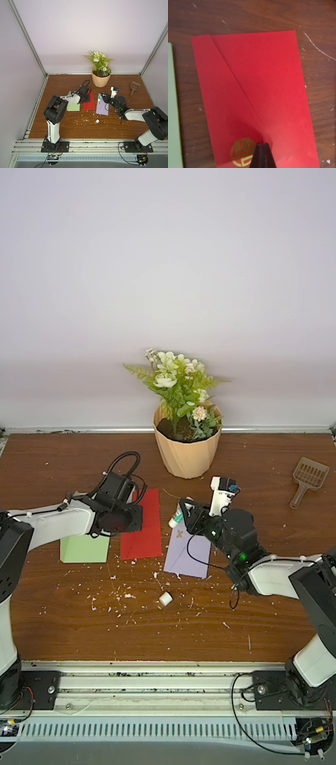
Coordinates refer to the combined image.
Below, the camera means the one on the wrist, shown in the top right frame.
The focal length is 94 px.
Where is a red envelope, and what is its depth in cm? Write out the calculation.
Position in the image: (264, 79)
Edges: (205, 111), (306, 93)
Size in the image = sqrt((306 - 205)^2 + (111 - 93)^2) = 103 px
True size: about 10.7 cm
Depth = focal length * true size / size in the image = 94 * 10.7 / 103 = 9.8 cm
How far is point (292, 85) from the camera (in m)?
0.107
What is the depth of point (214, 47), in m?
0.088
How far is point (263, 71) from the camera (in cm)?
10.0
